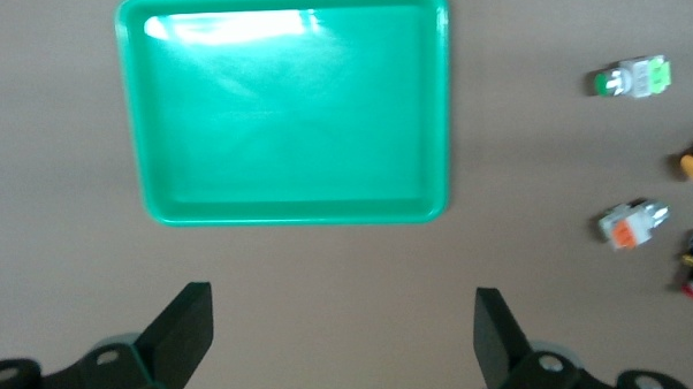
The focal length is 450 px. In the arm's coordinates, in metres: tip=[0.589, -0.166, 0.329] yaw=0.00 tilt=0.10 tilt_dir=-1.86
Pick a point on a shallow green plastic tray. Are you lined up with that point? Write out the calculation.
Shallow green plastic tray: at (288, 105)
Spot straight below the gripper: (371, 145)
Gap right in the picture ≈ -0.089 m
Gap up in the picture ≈ 0.046 m
Picture right, in the arm's axes = (cos(yaw), sin(yaw)) = (cos(0.00), sin(0.00)) = (1.000, 0.000)
Picture up, in the arm's axes = (-sin(yaw), cos(yaw)) = (0.000, 1.000)
Move = gap right × picture right + gap up × picture up = -0.089 × (1.000, 0.000) + 0.046 × (0.000, 1.000) = (-0.089, 0.046) m
Goal = tip + move = (0.589, -0.166) + (-0.089, 0.046) = (0.500, -0.120) m
Distance to move = √((-0.089)² + 0.046²) = 0.100 m
Lined up (within 0.02 m)? 0.100 ≥ 0.02, so no
